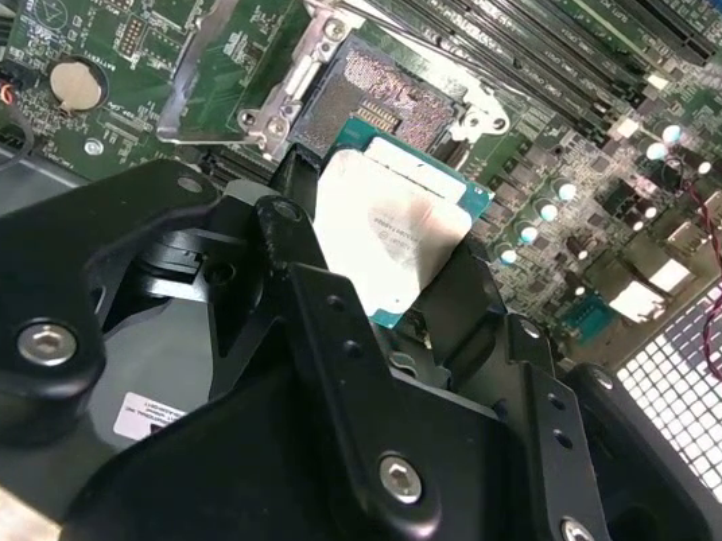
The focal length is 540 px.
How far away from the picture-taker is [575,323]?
29.5 cm

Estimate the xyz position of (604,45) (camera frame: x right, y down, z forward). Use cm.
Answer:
(10.1, -9.3, 21.8)

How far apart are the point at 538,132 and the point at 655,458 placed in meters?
0.170

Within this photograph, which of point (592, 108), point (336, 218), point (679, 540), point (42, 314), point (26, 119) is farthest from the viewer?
point (592, 108)

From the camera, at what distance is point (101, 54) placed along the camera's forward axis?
209mm

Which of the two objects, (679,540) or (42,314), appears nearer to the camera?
(42,314)

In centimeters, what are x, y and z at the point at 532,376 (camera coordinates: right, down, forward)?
(3.2, 2.0, 10.3)

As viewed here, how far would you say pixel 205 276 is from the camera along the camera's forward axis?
108 mm

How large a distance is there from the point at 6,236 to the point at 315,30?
6.26 inches

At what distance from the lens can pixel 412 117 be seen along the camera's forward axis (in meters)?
0.229

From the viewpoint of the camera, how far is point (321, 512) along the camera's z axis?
0.212 ft

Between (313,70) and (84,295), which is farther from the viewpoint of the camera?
(313,70)

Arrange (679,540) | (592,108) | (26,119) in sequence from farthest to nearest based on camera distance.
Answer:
1. (592,108)
2. (26,119)
3. (679,540)

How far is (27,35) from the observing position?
0.203 meters

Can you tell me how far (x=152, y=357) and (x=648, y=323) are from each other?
0.748 feet

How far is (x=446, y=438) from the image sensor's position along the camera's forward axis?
86 mm

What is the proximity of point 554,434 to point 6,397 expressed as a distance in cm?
7.9

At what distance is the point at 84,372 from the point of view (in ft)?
0.202

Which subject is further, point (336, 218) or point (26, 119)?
point (26, 119)

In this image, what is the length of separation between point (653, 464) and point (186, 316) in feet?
0.551

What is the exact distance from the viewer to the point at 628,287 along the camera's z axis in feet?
0.828

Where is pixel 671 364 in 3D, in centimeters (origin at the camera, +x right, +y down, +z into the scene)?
(14.1, 4.2, 24.6)

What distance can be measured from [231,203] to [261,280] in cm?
2.5
